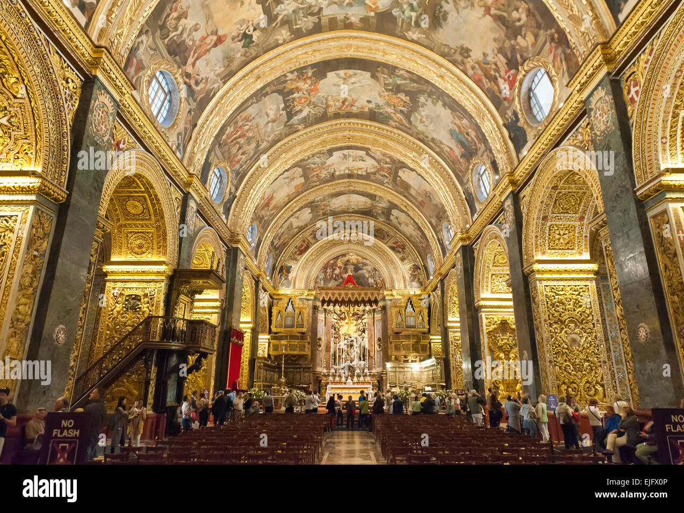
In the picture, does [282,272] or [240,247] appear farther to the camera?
[282,272]

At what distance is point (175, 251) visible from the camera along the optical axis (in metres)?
12.5

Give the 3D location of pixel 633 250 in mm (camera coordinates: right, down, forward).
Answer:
(5175, -114, 7275)

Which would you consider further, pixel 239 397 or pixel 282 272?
pixel 282 272

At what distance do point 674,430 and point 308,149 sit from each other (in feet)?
57.3

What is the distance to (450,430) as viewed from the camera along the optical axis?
28.6 ft

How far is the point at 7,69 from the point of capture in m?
6.89

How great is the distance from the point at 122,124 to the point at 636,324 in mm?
11530

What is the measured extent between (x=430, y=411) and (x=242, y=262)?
34.0 feet

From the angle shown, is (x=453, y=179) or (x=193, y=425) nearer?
(x=193, y=425)

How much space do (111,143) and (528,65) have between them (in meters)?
10.9

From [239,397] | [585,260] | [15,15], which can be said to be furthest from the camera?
[239,397]

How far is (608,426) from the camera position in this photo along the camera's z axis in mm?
7232

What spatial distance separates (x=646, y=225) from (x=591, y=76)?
3.60 meters

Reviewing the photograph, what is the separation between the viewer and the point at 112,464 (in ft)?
13.1

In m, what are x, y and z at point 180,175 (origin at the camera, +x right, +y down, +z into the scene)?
(-5.06, -2.55, 12.98)

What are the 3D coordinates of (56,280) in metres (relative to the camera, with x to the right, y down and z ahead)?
(-4.88, 0.40, 7.09)

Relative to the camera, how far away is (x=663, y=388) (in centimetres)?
651

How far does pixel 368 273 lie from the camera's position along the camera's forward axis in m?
31.4

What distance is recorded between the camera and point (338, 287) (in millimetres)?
28893

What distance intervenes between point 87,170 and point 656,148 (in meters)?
10.5

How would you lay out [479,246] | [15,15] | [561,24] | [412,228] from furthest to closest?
1. [412,228]
2. [479,246]
3. [561,24]
4. [15,15]

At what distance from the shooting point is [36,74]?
701 cm
